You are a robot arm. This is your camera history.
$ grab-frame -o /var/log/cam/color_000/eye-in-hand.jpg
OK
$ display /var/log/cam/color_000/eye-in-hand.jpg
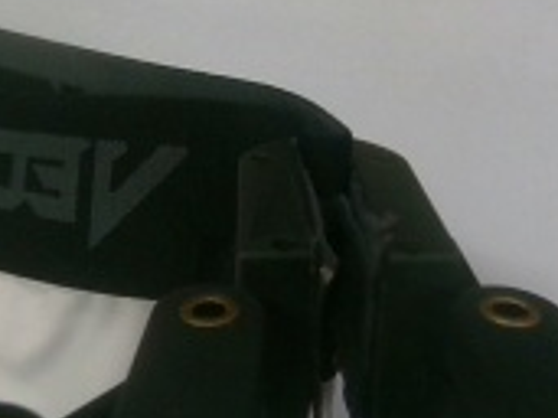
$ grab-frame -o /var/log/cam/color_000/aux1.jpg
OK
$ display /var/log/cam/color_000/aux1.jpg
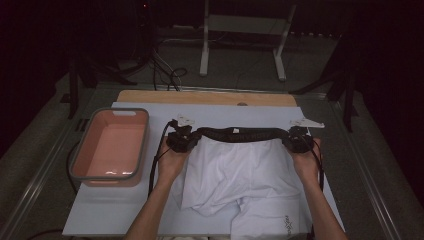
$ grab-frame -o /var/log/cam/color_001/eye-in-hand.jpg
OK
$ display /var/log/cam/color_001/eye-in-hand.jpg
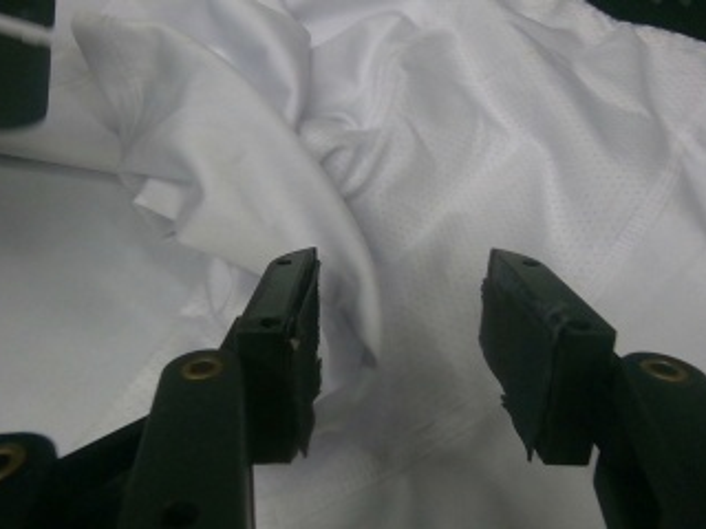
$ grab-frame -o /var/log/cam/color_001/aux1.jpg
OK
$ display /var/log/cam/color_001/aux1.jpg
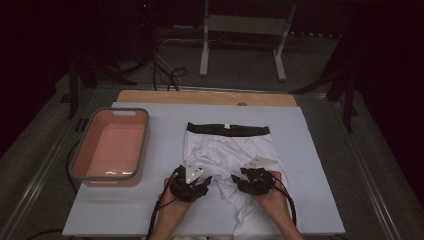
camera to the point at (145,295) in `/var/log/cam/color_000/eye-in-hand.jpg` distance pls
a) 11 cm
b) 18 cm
b
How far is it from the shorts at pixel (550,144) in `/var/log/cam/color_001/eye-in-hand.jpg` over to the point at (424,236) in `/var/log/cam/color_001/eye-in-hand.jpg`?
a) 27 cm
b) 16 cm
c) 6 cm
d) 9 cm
c
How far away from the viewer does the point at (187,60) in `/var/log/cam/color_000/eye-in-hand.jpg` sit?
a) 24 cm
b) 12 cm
a
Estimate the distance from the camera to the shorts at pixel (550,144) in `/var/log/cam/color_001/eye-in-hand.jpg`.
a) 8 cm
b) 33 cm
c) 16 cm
c
